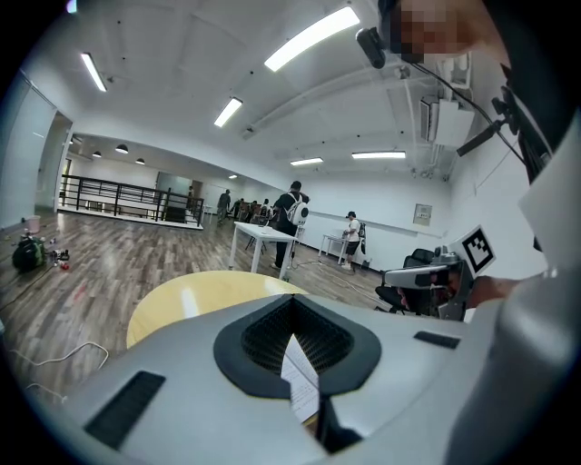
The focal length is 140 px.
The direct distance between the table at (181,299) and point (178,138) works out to 4.73 metres.
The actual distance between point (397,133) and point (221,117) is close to 3.82 metres.
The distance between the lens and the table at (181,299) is 0.32 metres.
